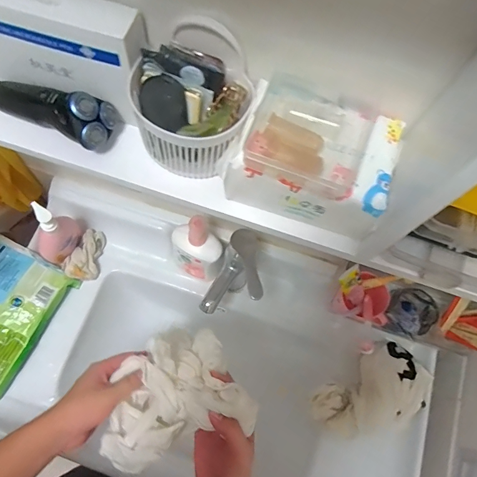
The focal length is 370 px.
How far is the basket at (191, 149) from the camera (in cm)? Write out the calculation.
Opposite edges: (190, 15), (190, 178)
True size ≈ 16.8 cm
Apparent size = 178 - 15 = 163 px
Distance from the camera = focal length * true size / apparent size = 370 * 16.8 / 163 = 38.1 cm
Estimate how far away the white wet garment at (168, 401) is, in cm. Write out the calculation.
Opposite edges: (99, 452), (254, 401)
True size ≈ 21.0 cm
Apparent size = sqrt((254 - 99)^2 + (452 - 401)^2) = 163 px
Distance from the camera = focal length * true size / apparent size = 370 * 21.0 / 163 = 47.7 cm
